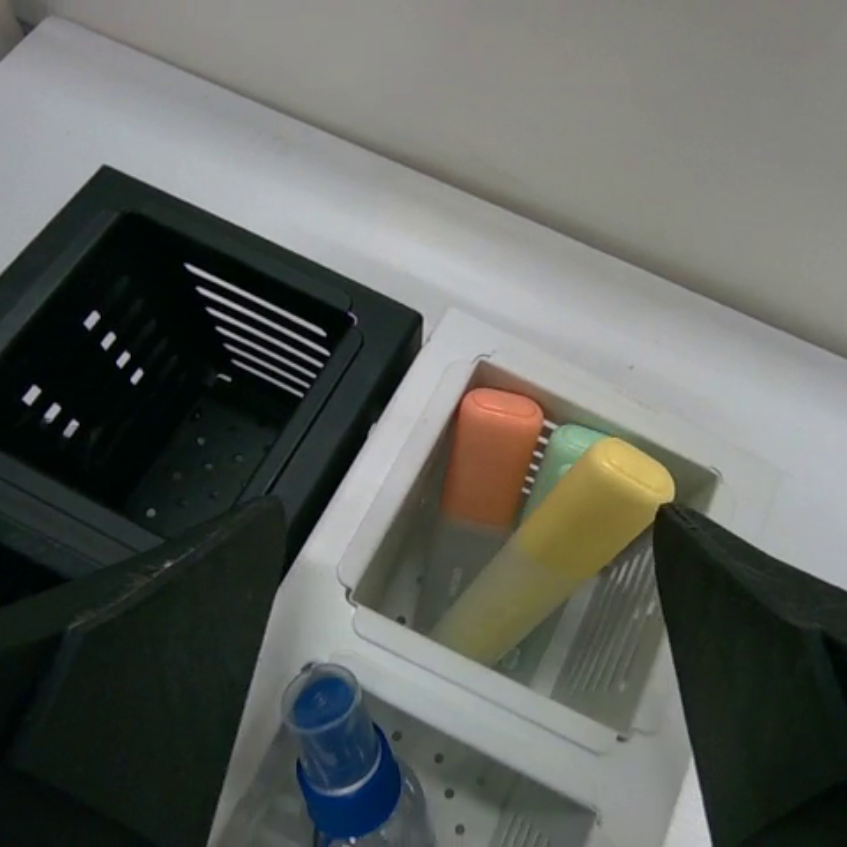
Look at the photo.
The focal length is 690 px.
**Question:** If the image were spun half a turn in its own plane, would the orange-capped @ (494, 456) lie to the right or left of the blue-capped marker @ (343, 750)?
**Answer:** left

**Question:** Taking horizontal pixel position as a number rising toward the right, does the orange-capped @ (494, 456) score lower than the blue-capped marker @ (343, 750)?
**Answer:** no

